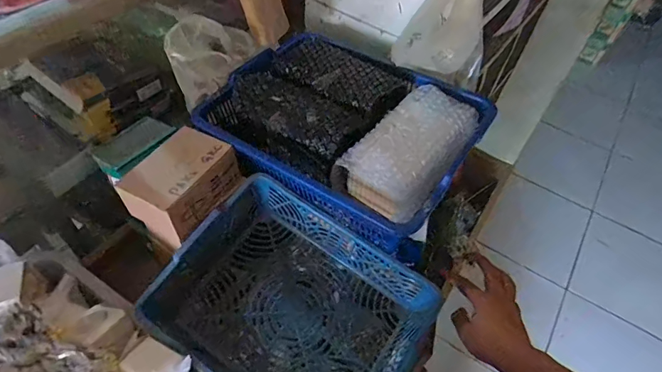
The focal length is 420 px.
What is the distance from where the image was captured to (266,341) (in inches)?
21.19

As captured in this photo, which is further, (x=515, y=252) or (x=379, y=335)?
(x=515, y=252)

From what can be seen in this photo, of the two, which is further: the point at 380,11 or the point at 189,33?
the point at 380,11

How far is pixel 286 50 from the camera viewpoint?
0.63m

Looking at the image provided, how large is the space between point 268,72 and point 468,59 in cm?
28.6

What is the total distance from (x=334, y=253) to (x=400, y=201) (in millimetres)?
141

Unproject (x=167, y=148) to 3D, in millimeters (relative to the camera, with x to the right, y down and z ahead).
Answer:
(-199, -46, 518)

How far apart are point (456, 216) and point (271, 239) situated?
11.49 inches

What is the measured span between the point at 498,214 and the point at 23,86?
157.5 centimetres

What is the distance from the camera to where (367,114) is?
1.826ft

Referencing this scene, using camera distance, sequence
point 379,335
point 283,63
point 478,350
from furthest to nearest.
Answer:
1. point 283,63
2. point 379,335
3. point 478,350

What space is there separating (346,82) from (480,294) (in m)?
0.33

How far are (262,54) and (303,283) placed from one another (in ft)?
1.11

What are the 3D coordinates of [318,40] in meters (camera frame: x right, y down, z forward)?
(-0.020, -0.221, 0.645)

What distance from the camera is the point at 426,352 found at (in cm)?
46.1

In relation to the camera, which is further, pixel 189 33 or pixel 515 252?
pixel 515 252

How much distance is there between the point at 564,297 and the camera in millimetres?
1459

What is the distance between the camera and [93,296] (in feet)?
1.74

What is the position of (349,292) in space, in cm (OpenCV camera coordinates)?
(2.5, 14.4, 57.4)

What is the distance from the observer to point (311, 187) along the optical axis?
53.6cm

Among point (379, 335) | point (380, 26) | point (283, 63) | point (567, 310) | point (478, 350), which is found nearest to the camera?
point (478, 350)

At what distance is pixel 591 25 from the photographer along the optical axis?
129.1 centimetres

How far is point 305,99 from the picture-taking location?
56.9cm
